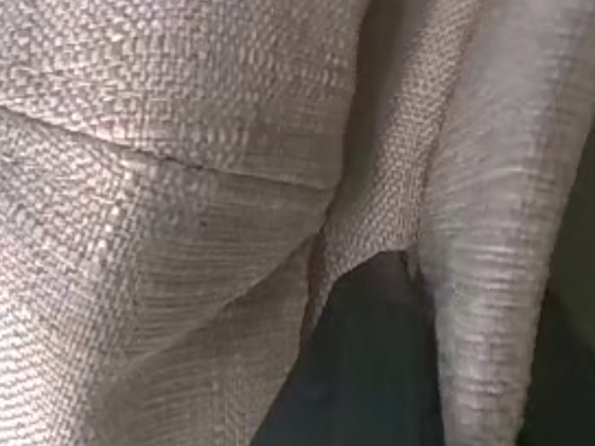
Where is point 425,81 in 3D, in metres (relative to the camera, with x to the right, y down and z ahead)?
(0.014, -0.015, 0.093)

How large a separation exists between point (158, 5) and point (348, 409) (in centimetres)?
3.9

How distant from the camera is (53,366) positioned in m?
0.09

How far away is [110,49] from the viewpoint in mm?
77

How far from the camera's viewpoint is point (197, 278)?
3.28 inches

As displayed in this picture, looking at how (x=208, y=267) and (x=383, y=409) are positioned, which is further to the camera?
(x=208, y=267)

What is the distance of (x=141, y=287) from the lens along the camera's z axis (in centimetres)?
8.0

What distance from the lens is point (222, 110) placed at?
0.08 meters

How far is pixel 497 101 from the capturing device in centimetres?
7.1

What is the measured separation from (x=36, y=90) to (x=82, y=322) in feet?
0.07

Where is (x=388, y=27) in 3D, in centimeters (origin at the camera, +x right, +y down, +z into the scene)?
(1.0, -2.2, 9.7)

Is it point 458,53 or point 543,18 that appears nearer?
point 543,18

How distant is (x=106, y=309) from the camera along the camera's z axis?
0.08m

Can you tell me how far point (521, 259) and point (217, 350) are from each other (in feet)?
0.14

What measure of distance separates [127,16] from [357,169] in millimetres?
32

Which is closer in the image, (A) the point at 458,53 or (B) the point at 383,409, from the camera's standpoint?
(B) the point at 383,409

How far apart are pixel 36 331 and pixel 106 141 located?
0.89 inches

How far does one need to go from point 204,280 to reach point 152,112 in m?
0.02

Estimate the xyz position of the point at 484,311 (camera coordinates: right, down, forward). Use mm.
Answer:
(14, 7, 64)

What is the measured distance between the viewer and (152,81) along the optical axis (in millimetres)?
75

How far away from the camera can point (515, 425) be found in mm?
63
